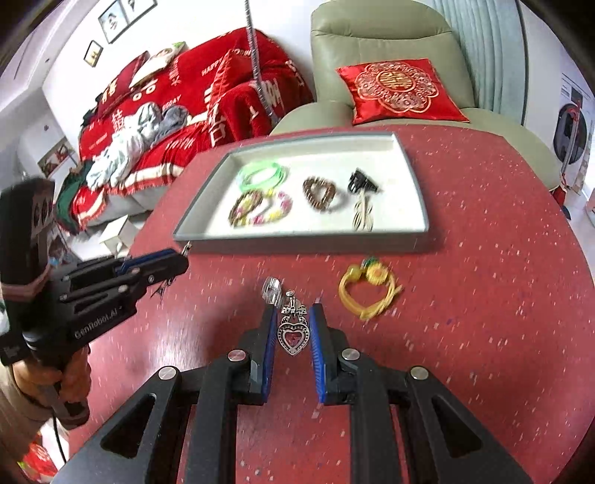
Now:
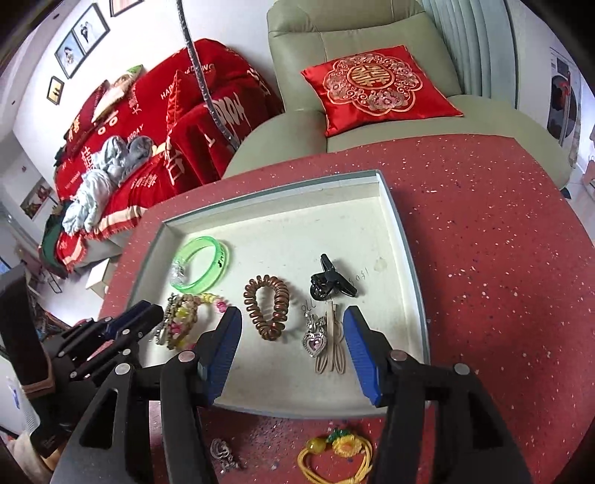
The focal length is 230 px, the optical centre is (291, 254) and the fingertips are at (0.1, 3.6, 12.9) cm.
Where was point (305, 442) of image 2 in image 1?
[346, 269]
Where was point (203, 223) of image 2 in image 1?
[262, 155]
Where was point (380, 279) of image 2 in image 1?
[393, 187]
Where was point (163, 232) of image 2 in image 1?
[228, 159]
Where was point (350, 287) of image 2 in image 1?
[373, 186]
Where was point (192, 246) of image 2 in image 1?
[254, 167]
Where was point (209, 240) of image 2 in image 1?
[270, 164]
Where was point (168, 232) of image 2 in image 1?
[231, 160]
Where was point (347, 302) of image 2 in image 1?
[372, 195]
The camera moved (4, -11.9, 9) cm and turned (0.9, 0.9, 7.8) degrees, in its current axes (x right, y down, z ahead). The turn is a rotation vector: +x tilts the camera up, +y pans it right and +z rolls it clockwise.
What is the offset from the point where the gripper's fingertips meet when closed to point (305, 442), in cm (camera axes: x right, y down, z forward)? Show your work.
In image 1: (346, 269)
Lens distortion: too large to triangulate
Depth ≈ 12.5 cm
Right of the camera ≈ 1.1 cm
Down from the camera ≈ 13.7 cm
Offset = (right, down, depth) - fingertips = (1.1, 13.7, 12.5) - (0.1, 3.6, 12.9) = (1.0, 10.1, -0.4) cm
Would closing now pinch that exact spot? no
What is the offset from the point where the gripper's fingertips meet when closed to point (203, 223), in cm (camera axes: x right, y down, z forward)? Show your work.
In image 1: (262, 155)
Lens distortion: too large to triangulate
Depth ≈ 28.9 cm
Right of the camera ≈ -11.7 cm
Down from the camera ≈ -4.2 cm
Offset = (right, down, depth) - fingertips = (-11.7, -4.2, 28.9) - (0.1, 3.6, 12.9) = (-11.8, -7.8, 16.0) cm
Would closing now pinch that exact spot? no
